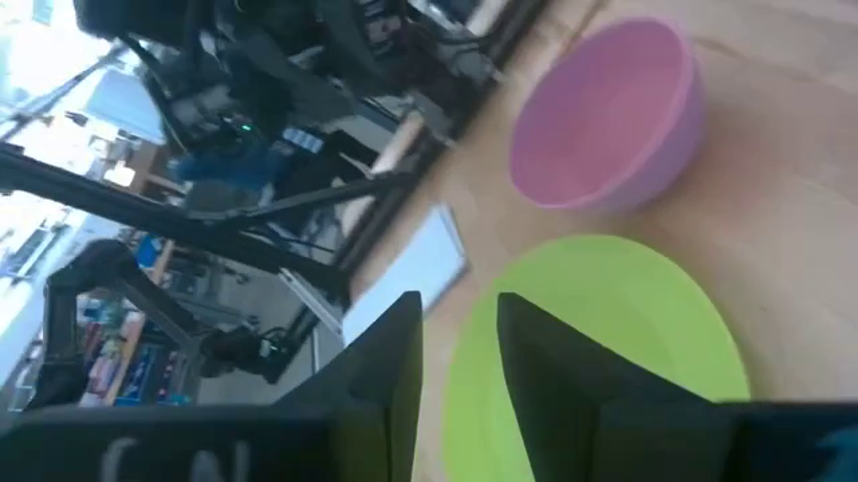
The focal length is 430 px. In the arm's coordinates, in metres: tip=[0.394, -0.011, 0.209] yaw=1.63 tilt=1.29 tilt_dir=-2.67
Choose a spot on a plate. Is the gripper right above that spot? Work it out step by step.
Plate: at (603, 323)
Going straight down, the gripper lands at: (817, 456)
Offset right in the picture ≈ -0.079 m
Offset up in the picture ≈ 0.106 m
Picture right, in the arm's axes = (cos(yaw), sin(yaw)) = (cos(1.63), sin(1.63)) = (-0.059, 0.998)
Picture up, in the arm's axes = (-sin(yaw), cos(yaw)) = (-0.998, -0.059)
Move = offset right × picture right + offset up × picture up = -0.079 × (-0.059, 0.998) + 0.106 × (-0.998, -0.059) = (-0.101, -0.085) m
Target = tip + move = (0.394, -0.011) + (-0.101, -0.085) = (0.293, -0.096) m
Length of the move = √((-0.101)² + (-0.085)²) = 0.132 m
Lined up (within 0.02 m)? 0.132 ≥ 0.02, so no
